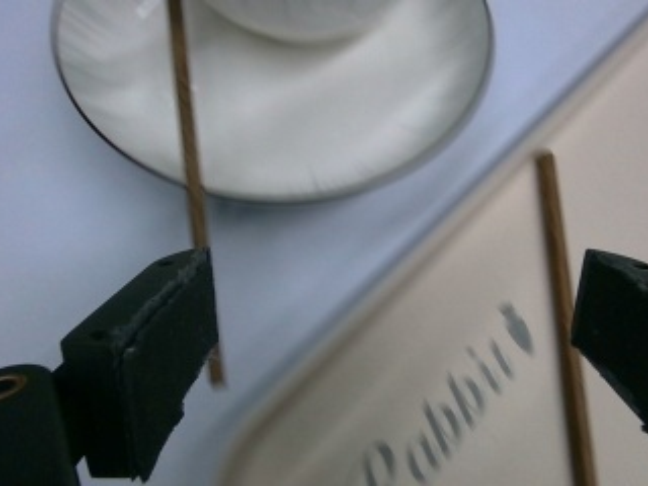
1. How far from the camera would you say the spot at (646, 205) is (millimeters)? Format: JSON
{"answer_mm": 190}
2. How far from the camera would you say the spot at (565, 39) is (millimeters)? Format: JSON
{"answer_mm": 231}
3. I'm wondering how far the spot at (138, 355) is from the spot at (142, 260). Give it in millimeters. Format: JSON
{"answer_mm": 118}
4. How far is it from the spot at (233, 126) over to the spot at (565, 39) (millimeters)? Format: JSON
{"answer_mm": 187}
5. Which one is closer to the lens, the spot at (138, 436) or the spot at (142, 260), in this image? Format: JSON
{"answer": "spot at (138, 436)"}
